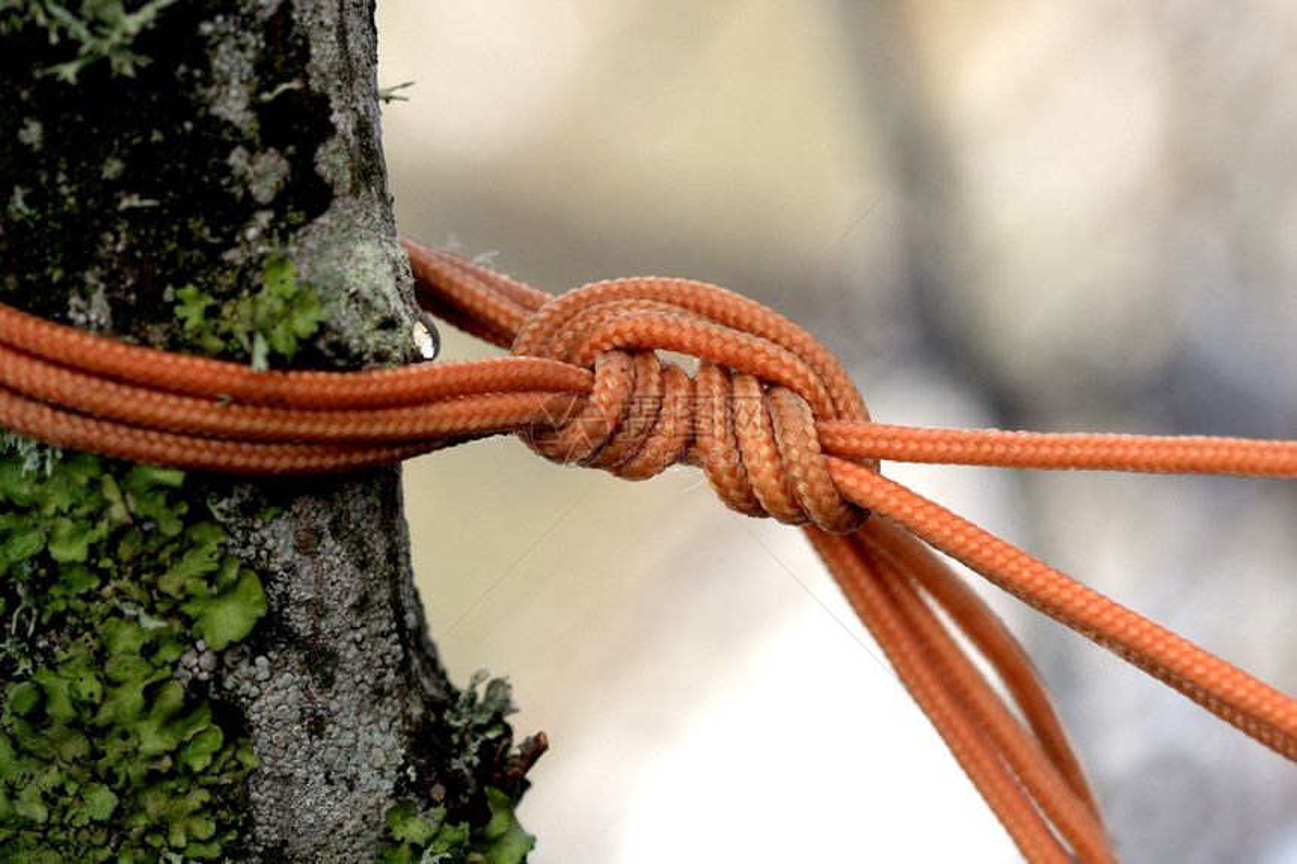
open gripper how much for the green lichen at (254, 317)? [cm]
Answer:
1.3 centimeters
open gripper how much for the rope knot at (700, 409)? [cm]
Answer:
2.3 centimeters
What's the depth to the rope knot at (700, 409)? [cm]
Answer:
17.3 centimeters
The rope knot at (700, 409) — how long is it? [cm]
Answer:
4.4 centimeters
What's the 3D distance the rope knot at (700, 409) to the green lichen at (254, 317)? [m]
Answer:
0.053 meters
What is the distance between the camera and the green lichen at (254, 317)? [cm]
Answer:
14.5 centimeters
